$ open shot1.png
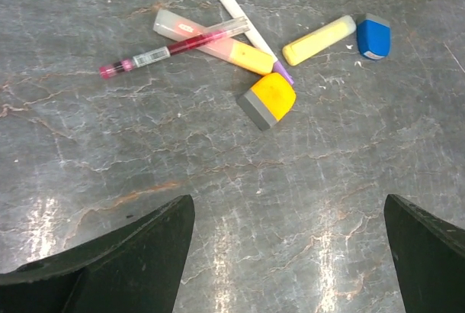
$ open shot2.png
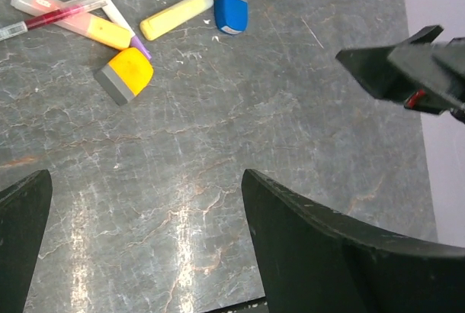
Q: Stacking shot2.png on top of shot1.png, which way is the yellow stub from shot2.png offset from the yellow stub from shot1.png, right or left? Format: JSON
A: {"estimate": "left"}
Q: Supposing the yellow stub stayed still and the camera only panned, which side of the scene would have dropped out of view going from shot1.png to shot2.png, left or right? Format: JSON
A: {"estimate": "left"}
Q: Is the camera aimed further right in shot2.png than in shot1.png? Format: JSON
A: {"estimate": "yes"}
